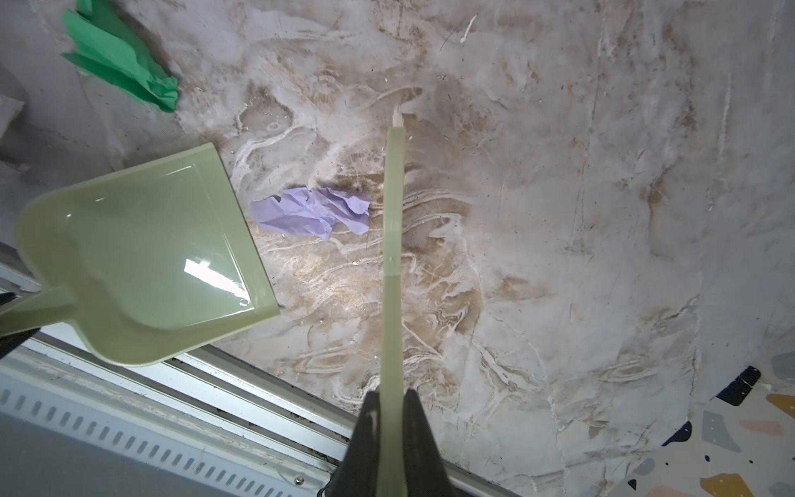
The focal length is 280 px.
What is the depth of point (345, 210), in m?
0.20
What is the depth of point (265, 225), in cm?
21.4
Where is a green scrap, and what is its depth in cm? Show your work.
Position in the image: (112, 54)
Opposite edges: (100, 78), (141, 41)
Apparent span = √((141 − 100)² + (78 − 41)²) = 55 px
True span ≈ 3.2 cm
Distance from the camera = focal length × true span / apparent span = 280 × 3.2 / 55 = 16.3 cm
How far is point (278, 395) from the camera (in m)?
0.27
